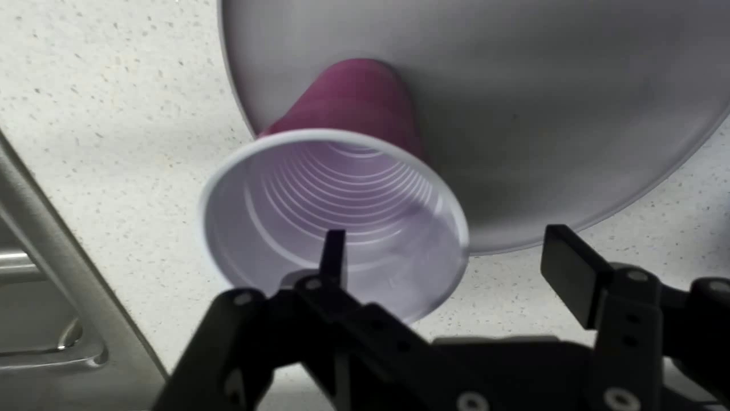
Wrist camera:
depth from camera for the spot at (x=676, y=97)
Roughly 23 centimetres
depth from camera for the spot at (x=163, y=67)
Roughly 23 centimetres
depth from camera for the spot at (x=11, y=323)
Roughly 43 centimetres
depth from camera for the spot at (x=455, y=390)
Roughly 7 centimetres
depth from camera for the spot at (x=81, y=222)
Roughly 30 centimetres
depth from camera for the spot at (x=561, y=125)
Roughly 24 centimetres
